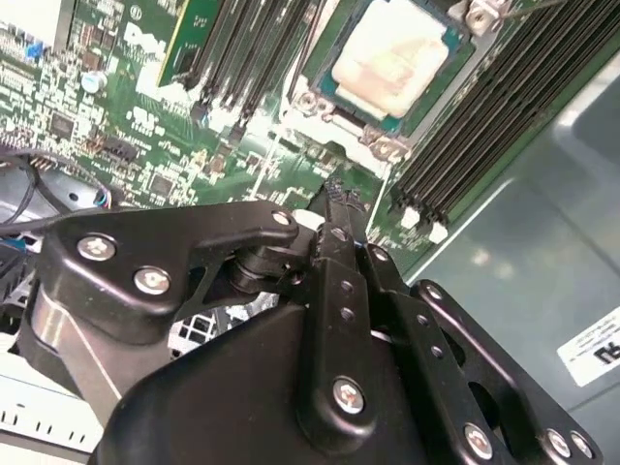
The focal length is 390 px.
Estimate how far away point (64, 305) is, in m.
0.065
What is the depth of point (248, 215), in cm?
10.7
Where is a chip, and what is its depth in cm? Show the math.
Location: (61, 126)
Edges: (51, 123), (73, 129)
Apparent size = sqrt((73 - 51)^2 + (129 - 123)^2) = 23 px
Real size ≈ 1.2 cm
Distance = focal length * real size / apparent size = 390 * 1.2 / 23 = 20.3 cm
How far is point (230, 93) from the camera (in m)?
0.189
